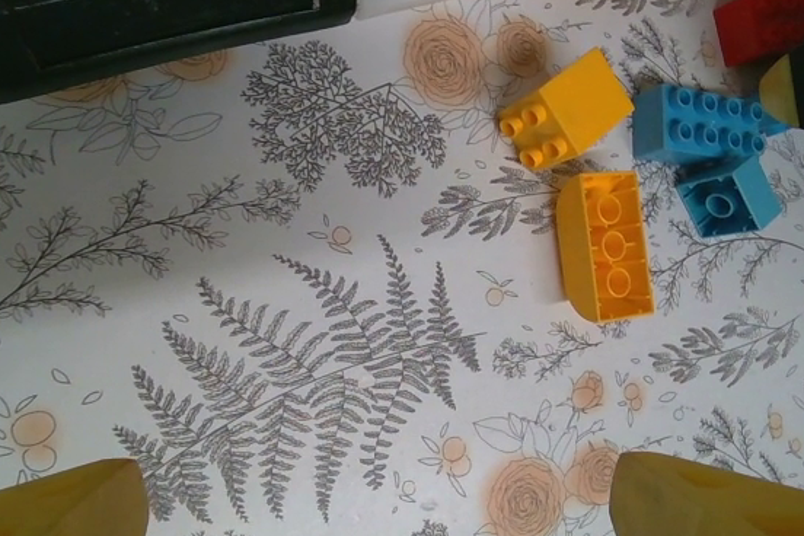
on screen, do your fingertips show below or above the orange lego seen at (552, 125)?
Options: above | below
below
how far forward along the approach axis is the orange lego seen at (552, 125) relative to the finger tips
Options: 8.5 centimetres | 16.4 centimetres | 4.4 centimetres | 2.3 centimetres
16.4 centimetres
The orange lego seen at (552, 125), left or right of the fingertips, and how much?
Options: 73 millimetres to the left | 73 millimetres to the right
73 millimetres to the right
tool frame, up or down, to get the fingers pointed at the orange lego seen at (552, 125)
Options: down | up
up
